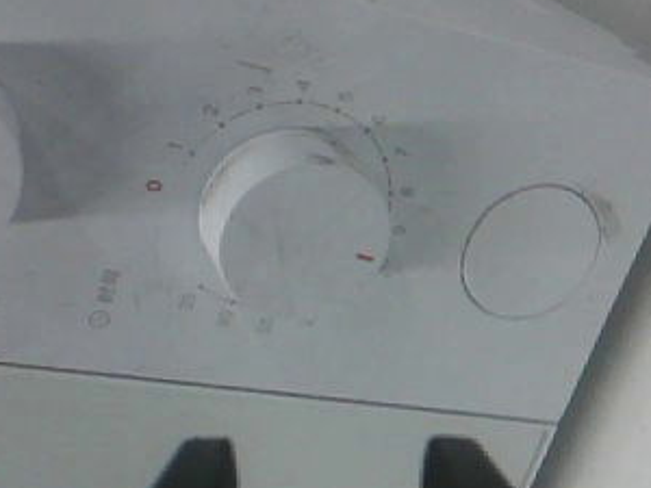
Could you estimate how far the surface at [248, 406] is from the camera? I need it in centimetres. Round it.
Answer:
25 centimetres, roughly.
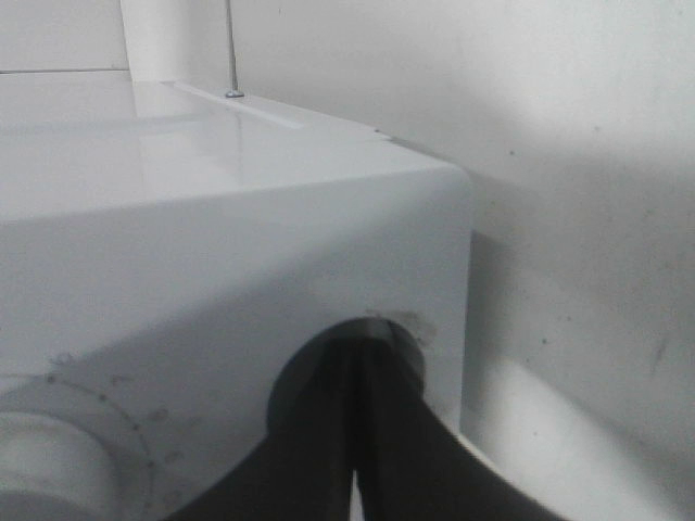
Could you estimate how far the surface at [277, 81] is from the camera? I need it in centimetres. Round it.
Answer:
27 centimetres, roughly.
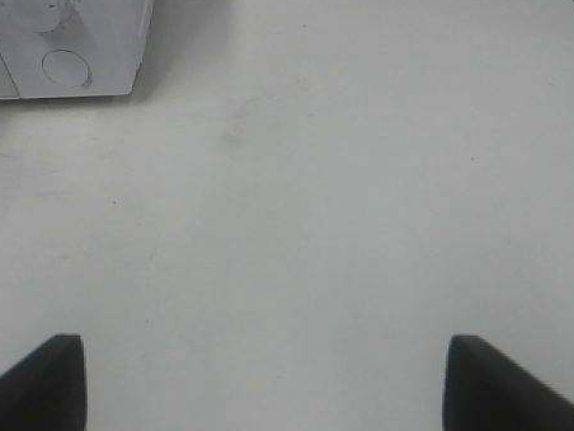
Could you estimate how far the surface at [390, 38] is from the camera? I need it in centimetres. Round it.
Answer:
58 centimetres, roughly.
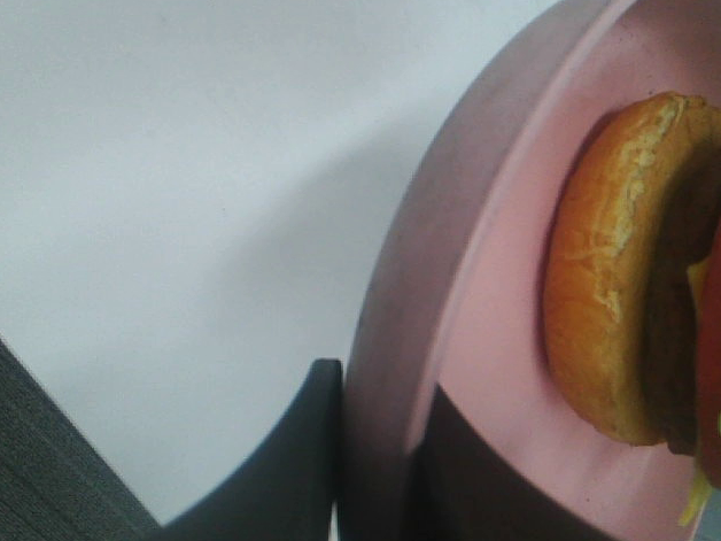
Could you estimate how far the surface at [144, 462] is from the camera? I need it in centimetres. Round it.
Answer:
26 centimetres, roughly.
